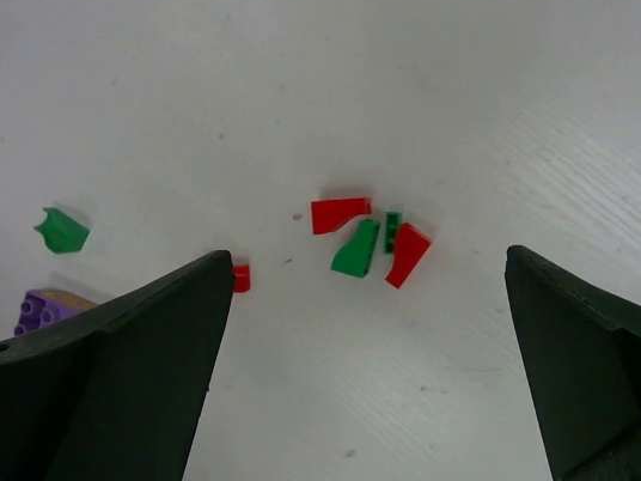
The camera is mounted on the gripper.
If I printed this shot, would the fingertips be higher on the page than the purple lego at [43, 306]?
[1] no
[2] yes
2
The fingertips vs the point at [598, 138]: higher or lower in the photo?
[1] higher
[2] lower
2
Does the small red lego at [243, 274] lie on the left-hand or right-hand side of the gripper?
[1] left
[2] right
1
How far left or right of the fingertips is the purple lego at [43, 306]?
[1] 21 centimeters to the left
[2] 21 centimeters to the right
1
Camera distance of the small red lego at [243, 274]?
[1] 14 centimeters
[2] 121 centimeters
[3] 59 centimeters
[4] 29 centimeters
4
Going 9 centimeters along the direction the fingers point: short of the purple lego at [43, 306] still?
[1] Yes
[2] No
2
